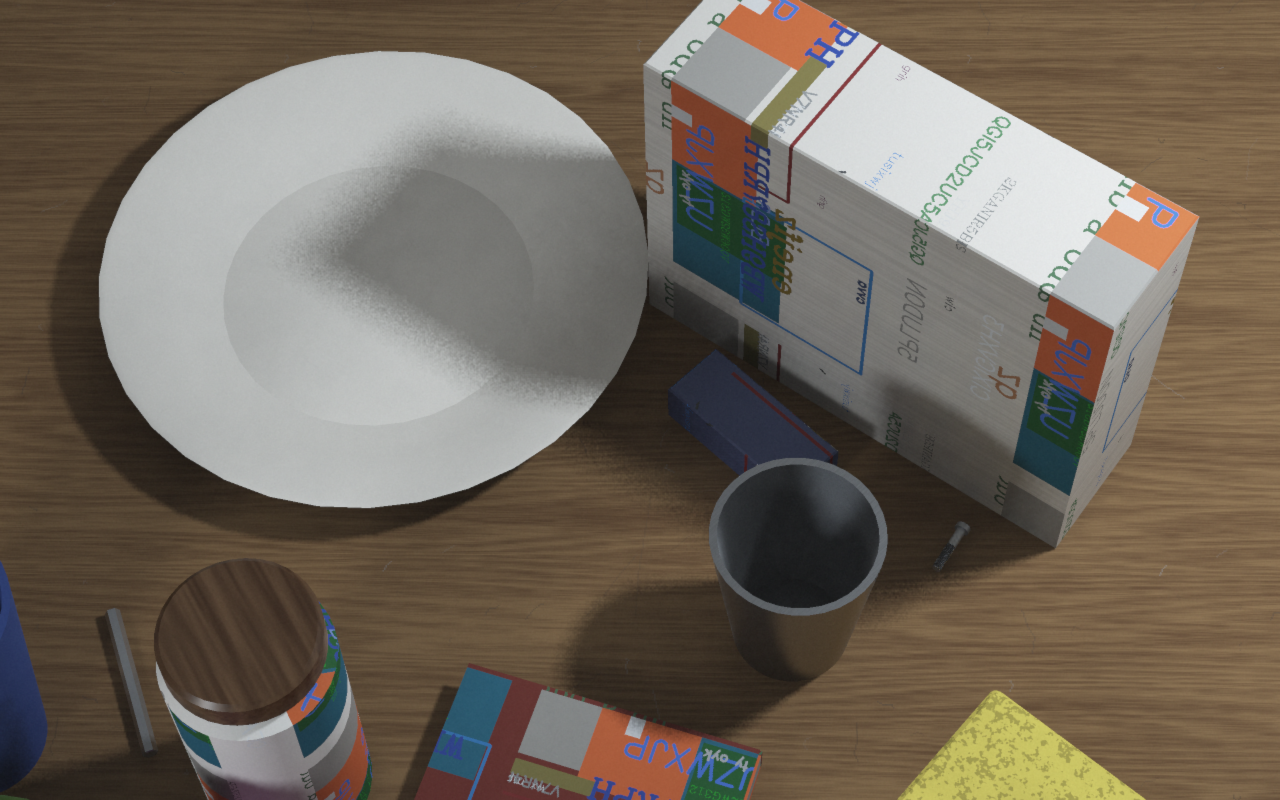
Q1. State how much farther from the camera the box located at x=741, y=418 is than the jar located at x=260, y=686. In centimeters, please.
A1. Around 18.2 centimeters

Q2. what depth is the spot at pixel x=491, y=102 at
In centimeters, please.
A2. Around 111.4 centimeters

Q3. How far is the spot at pixel x=885, y=267 from me, looking through this camera in centimeters?
A3. Around 93.6 centimeters

